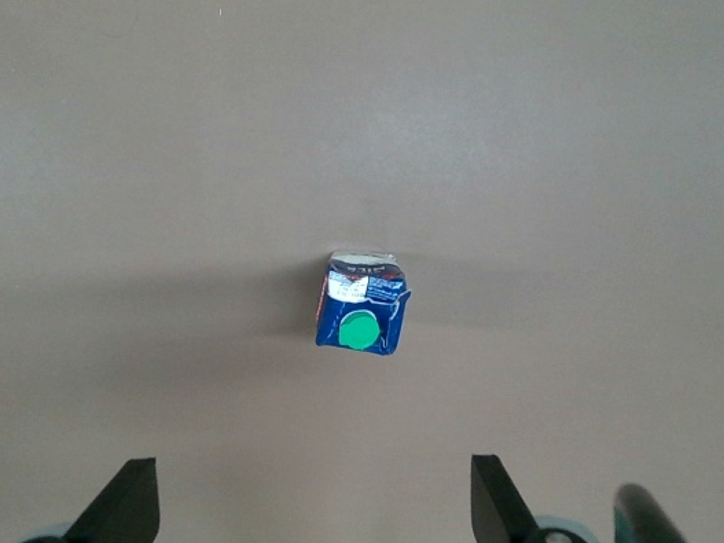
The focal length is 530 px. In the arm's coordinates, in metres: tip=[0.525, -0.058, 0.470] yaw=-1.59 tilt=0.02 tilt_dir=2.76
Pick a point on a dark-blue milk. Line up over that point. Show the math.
Dark-blue milk: at (362, 304)
Spot straight below the gripper: (334, 301)
Gap right in the image ≈ 0.022 m
Gap up in the image ≈ -0.003 m
Image right, in the arm's axes = (cos(yaw), sin(yaw)) = (cos(-1.59), sin(-1.59)) = (-0.019, -1.000)
Image up, in the arm's axes = (-sin(yaw), cos(yaw)) = (1.000, -0.019)
Move = gap right × image right + gap up × image up = 0.022 × (-0.019, -1.000) + (-0.003) × (1.000, -0.019) = (-0.003, -0.022) m
Target = tip + move = (0.525, -0.058) + (-0.003, -0.022) = (0.522, -0.080) m
Length of the move = √((-0.003)² + (-0.022)²) = 0.022 m
Lined up before the move (within 0.02 m)? 0.022 ≥ 0.02, so no
